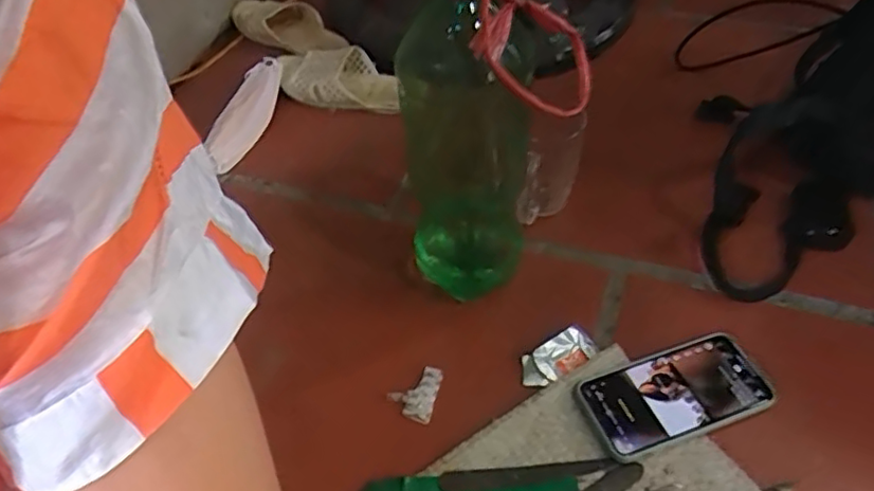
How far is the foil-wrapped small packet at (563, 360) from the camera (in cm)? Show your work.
Edges: (521, 383), (592, 339)
Actual size across the view ~ 7.5 cm
Size in the image = sqrt((592 - 521)**2 + (383 - 339)**2) = 84 px
Focal length ~ 660 px
Depth = focal length * actual size / size in the image = 660 * 7.5 / 84 = 58.9 cm
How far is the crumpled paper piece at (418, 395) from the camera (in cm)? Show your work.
Edges: (429, 366), (413, 421)
Actual size across the view ~ 5.2 cm
Size in the image = sqrt((429 - 413)**2 + (421 - 366)**2) = 57 px
Depth = focal length * actual size / size in the image = 660 * 5.2 / 57 = 60.2 cm
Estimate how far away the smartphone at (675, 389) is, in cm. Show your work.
Edges: (591, 426), (756, 364)
Actual size across the view ~ 15.2 cm
Size in the image = sqrt((756 - 591)**2 + (426 - 364)**2) = 176 px
Depth = focal length * actual size / size in the image = 660 * 15.2 / 176 = 57.0 cm
